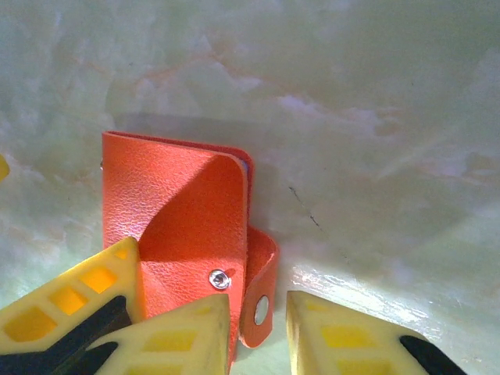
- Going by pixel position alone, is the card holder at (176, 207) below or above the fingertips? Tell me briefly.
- The card holder at (176, 207) appears above the fingertips in the image.
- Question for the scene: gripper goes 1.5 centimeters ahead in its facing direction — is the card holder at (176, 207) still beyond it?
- Yes
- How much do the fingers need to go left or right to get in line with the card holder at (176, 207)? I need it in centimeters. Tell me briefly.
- Taken left-right from the claw, the card holder at (176, 207) is located 3.1 centimeters left.
